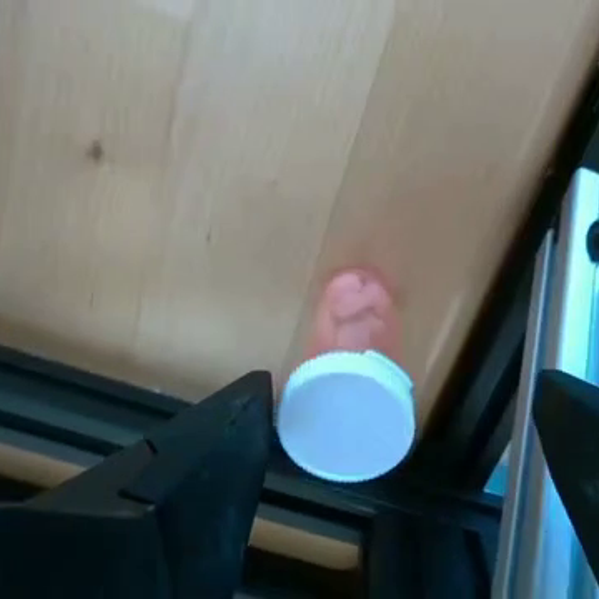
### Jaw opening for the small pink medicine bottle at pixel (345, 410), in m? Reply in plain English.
I'd estimate 0.022 m.

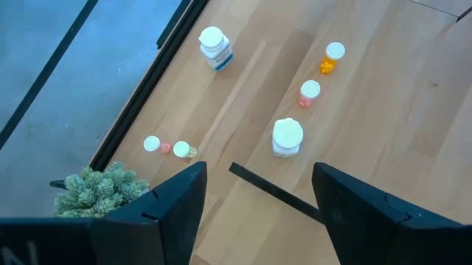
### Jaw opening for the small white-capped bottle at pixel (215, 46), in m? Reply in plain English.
I'd estimate 0.052 m.

